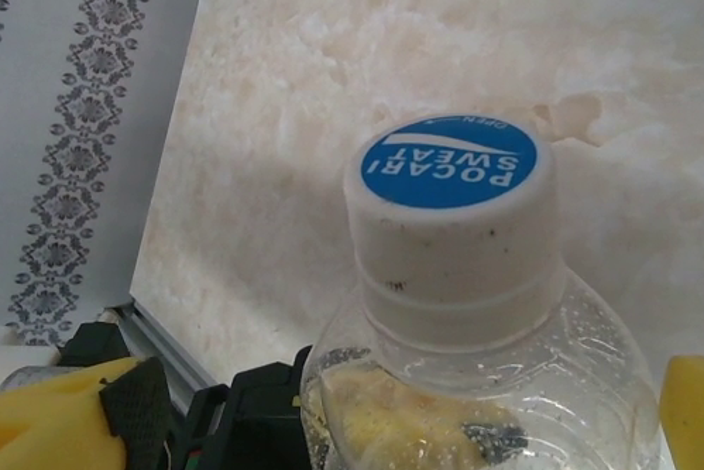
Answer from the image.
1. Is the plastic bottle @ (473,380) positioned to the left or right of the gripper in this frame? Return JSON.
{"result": "right"}
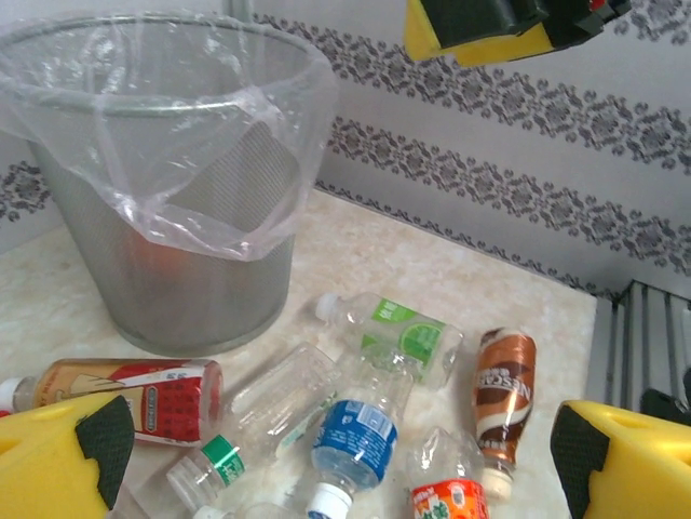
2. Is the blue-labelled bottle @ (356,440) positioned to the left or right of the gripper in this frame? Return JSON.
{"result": "right"}
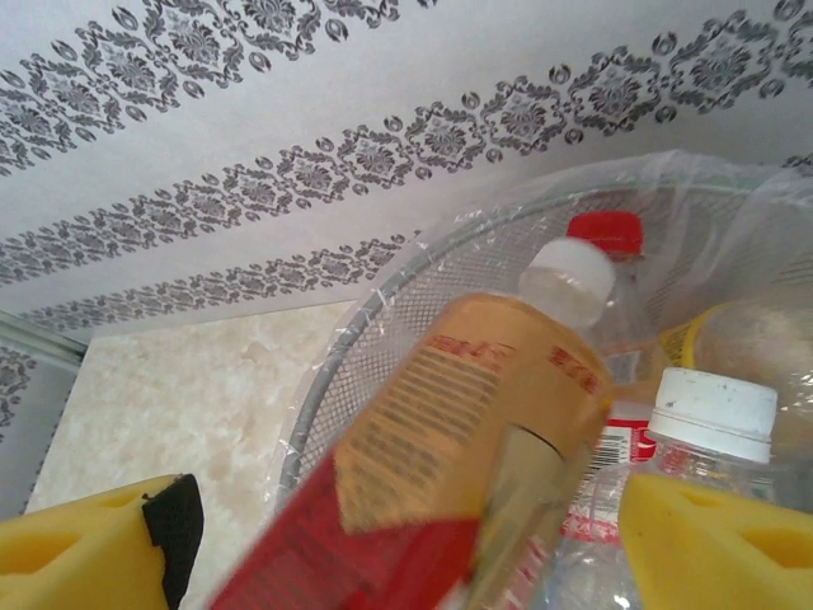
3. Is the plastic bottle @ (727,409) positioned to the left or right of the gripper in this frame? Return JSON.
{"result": "right"}
